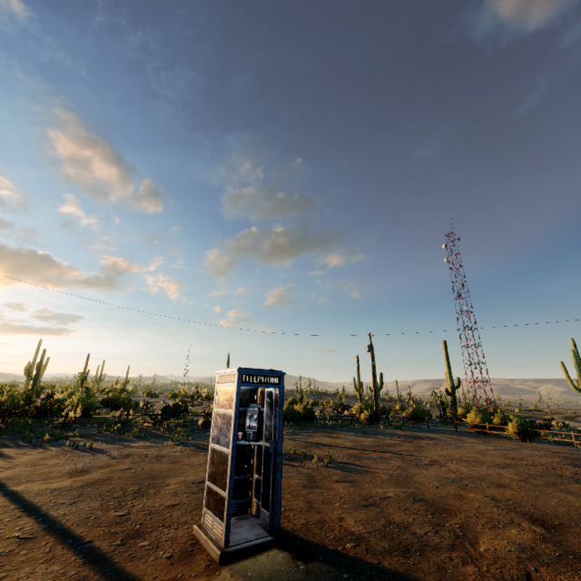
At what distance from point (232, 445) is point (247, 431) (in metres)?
1.01

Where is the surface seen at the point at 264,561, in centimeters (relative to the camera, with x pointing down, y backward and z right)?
(394, -422, -38)

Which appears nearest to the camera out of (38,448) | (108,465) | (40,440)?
(108,465)

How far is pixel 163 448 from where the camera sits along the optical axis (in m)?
12.3

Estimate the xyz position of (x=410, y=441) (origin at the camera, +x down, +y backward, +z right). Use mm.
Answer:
(8715, -16750, 6936)

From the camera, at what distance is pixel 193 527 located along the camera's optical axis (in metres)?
4.98

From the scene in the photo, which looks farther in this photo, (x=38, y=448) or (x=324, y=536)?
(x=38, y=448)

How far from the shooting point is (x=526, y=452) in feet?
45.0

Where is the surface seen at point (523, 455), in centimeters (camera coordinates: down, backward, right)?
(729, -1286, 1031)

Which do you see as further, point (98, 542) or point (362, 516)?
point (362, 516)

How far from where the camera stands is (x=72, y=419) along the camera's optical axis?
16.5m

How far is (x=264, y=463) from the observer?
207 inches

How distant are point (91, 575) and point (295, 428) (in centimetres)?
1871

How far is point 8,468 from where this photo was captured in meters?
8.26

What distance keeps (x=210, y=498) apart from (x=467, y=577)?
3.94m

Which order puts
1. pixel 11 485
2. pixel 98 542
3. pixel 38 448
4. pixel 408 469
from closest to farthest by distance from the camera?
pixel 98 542
pixel 11 485
pixel 408 469
pixel 38 448

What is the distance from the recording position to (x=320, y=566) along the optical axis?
414 cm

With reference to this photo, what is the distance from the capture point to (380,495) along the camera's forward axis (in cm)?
727

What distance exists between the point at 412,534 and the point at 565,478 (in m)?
7.65

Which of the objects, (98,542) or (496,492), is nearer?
(98,542)

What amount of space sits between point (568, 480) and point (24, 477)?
15.6 metres

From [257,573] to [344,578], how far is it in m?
1.18

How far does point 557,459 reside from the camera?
12.0 meters
